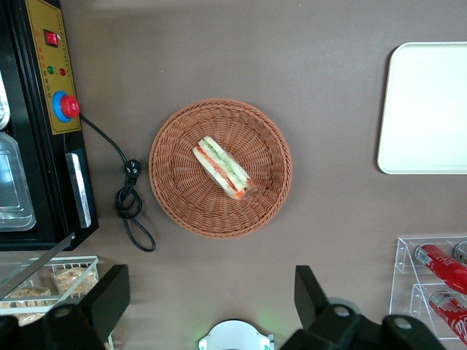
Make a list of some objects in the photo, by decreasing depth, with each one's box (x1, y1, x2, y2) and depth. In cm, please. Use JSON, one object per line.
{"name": "clear plastic bin", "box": [390, 236, 467, 350], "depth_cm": 69.7}
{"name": "packaged bread", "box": [52, 267, 99, 296], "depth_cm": 66.7}
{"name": "round wicker basket", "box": [149, 99, 293, 238], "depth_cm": 63.0}
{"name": "packaged bread", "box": [0, 286, 51, 308], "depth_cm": 62.4}
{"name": "red soda bottle", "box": [428, 289, 467, 345], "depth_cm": 61.8}
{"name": "white rectangular tray", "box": [378, 42, 467, 174], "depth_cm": 59.7}
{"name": "red soda bottle", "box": [414, 243, 467, 294], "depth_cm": 57.5}
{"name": "clear plastic container", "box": [0, 133, 36, 232], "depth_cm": 55.7}
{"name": "sandwich", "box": [193, 136, 256, 200], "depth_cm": 53.6}
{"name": "black electric oven", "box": [0, 0, 98, 250], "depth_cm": 51.6}

